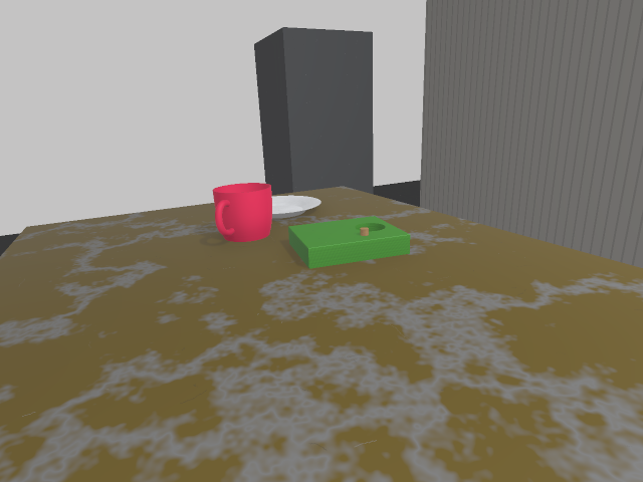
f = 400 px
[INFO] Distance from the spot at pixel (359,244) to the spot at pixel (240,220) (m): 0.194
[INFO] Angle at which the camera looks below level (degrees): 17
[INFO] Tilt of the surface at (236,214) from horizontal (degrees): 86
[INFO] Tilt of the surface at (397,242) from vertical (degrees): 1
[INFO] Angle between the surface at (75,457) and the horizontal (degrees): 0
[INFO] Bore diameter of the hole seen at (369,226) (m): 0.043
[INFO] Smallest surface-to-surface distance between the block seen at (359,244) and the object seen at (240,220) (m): 0.048
